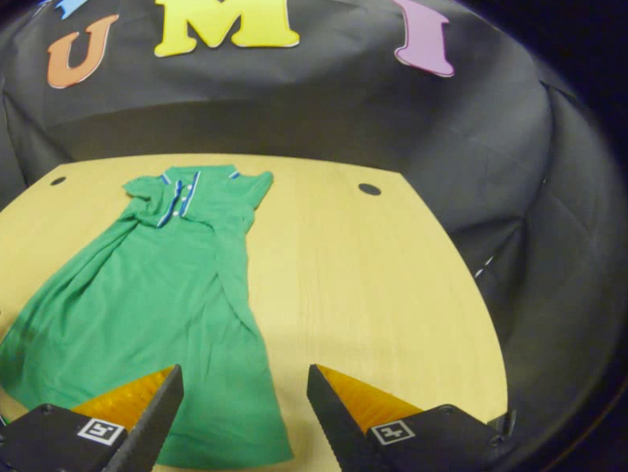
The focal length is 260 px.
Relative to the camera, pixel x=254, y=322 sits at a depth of 25.7cm.
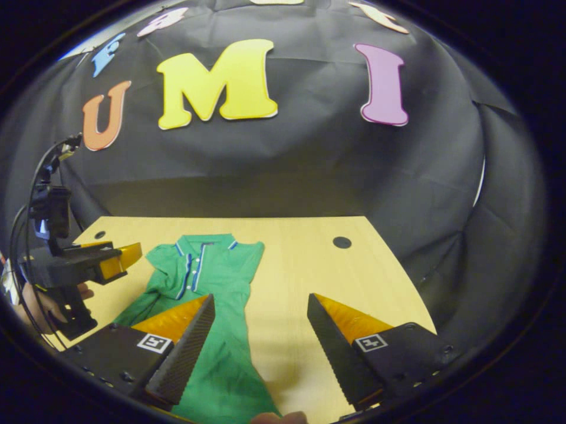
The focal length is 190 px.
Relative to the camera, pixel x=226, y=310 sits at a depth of 29.6cm.
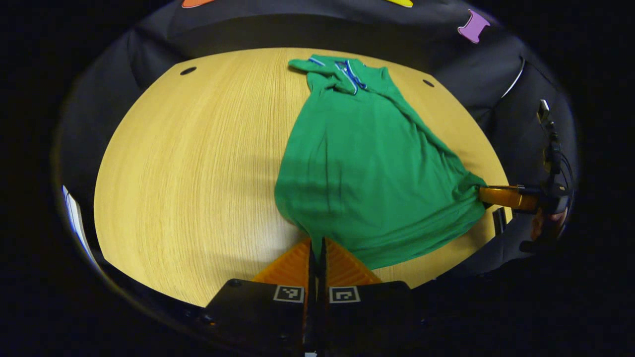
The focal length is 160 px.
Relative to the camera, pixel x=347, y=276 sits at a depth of 9.4cm.
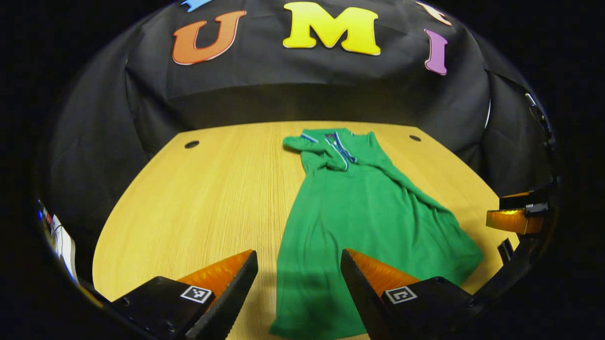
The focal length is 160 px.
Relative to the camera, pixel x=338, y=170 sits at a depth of 33.4cm.
